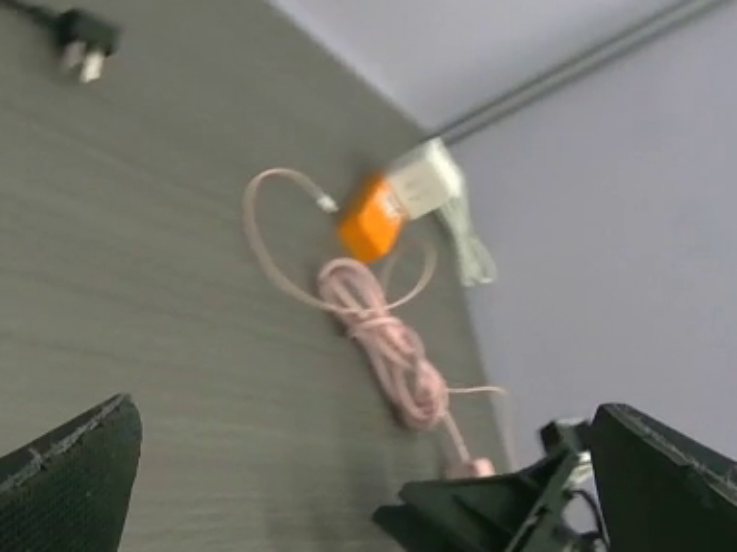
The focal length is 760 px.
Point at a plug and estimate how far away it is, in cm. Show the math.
Position in the image: (85, 37)
Edge pixels: (67, 69), (95, 17)
Span in pixels = √((95 − 67)² + (69 − 17)²) = 59 px
Actual span ≈ 4.1 cm
Distance = focal length × actual span / span in pixels = 760 × 4.1 / 59 = 52.8 cm
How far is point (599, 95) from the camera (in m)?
1.020
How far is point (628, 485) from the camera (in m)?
0.130
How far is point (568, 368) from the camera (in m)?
0.959
